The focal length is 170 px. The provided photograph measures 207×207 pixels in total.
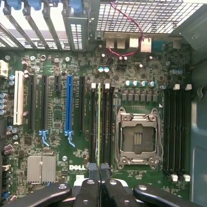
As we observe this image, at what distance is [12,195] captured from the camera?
26.6 centimetres

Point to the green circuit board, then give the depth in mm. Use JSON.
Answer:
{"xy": [58, 114], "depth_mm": 279}

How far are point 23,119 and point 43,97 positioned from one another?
4.9 centimetres

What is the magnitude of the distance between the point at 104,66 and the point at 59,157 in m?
0.171

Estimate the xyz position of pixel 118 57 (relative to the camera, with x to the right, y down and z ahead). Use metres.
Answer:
(0.025, -0.078, 0.291)

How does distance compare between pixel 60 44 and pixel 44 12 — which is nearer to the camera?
pixel 44 12

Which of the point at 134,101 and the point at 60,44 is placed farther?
the point at 134,101

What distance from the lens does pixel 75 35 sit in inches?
8.79

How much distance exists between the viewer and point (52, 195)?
78 millimetres

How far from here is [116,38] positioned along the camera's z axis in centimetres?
27.8

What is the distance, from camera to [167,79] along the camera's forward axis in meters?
0.302

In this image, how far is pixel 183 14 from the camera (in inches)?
8.39

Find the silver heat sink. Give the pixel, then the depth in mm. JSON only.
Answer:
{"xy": [41, 169], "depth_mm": 268}

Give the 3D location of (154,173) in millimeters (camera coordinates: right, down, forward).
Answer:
(86, 119, 294)

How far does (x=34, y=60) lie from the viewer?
27.8cm

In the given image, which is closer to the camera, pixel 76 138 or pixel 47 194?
pixel 47 194

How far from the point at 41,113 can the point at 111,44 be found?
0.525ft

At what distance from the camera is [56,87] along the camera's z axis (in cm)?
27.5

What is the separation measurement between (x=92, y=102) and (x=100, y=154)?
0.289 ft
